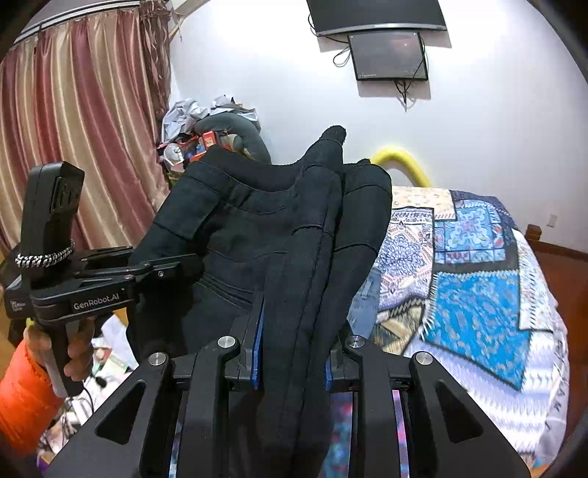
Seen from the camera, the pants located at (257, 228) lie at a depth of 0.169 m.
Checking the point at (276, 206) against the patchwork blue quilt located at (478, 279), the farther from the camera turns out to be the patchwork blue quilt located at (478, 279).
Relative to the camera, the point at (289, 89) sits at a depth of 1.194 m.
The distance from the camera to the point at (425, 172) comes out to 1.110 m.
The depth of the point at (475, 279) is 0.359 m.
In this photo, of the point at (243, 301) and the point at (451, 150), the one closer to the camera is the point at (243, 301).
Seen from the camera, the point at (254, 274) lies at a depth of 0.151 m.
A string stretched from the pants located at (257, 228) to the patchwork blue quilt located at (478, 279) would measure 0.476 m.
